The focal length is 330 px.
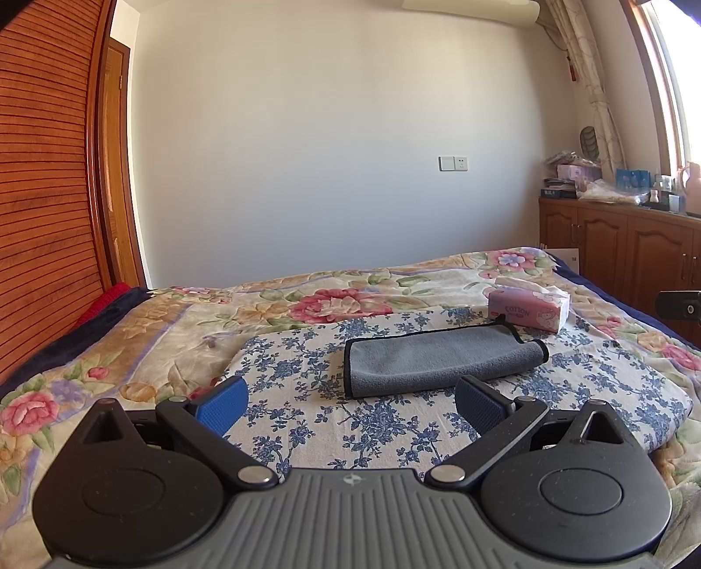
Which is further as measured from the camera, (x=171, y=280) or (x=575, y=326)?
(x=171, y=280)

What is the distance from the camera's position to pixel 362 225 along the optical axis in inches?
68.63

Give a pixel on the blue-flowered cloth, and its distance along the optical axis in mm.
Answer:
(302, 420), 367 mm

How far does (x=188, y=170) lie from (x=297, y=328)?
146.8cm

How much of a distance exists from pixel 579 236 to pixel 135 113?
2.659 m

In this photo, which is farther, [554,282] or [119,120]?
[119,120]

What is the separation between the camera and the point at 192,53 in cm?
133.0

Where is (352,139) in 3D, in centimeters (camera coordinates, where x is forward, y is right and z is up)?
(159.1, -0.7, 87.3)

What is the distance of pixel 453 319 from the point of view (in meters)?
0.626

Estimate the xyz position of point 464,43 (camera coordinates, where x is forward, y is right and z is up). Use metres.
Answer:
(1.392, 0.659, 1.544)

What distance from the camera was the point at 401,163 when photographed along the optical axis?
1.643 meters

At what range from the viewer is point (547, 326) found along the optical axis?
1.682ft

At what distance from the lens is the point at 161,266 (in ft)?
5.722

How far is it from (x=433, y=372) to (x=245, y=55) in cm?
191.6

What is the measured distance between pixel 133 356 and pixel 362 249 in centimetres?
138.9

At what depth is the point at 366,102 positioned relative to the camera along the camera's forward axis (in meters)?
1.521

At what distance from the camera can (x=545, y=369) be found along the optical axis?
1.328ft

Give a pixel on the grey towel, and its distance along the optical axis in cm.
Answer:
(443, 360), 45.5 cm

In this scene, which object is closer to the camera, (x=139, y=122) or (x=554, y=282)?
(x=554, y=282)
